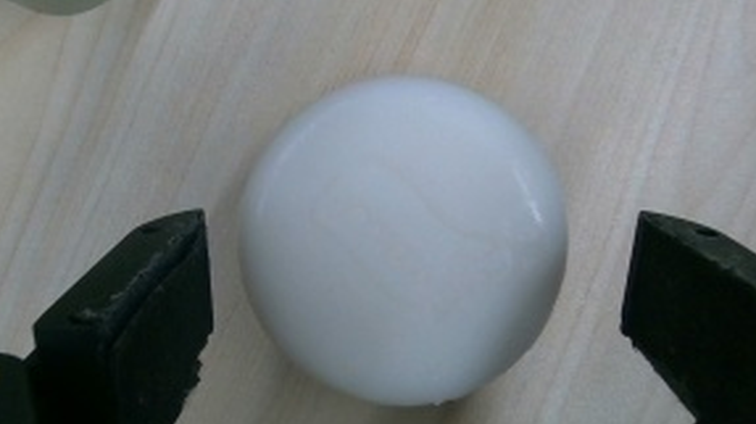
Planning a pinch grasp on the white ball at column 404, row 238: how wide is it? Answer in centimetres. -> 6.3 cm
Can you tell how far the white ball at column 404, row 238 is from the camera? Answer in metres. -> 0.108 m
